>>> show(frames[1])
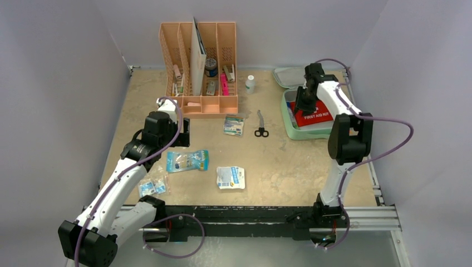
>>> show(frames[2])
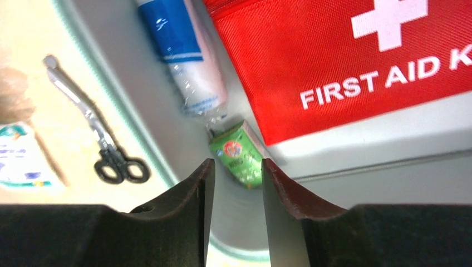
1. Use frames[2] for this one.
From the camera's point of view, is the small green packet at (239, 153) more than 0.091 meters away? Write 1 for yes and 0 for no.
1
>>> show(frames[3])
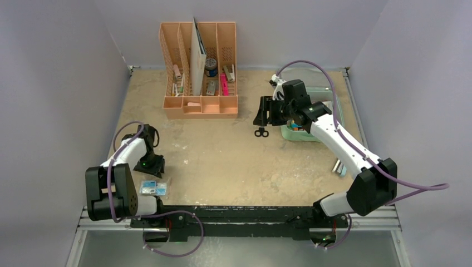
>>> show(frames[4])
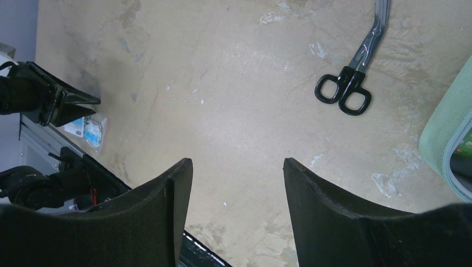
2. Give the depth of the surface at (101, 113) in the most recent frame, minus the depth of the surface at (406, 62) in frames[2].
0.347 meters
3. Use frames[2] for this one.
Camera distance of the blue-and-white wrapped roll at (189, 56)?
0.151 meters
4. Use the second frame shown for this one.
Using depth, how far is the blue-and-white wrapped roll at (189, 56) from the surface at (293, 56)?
0.065 meters
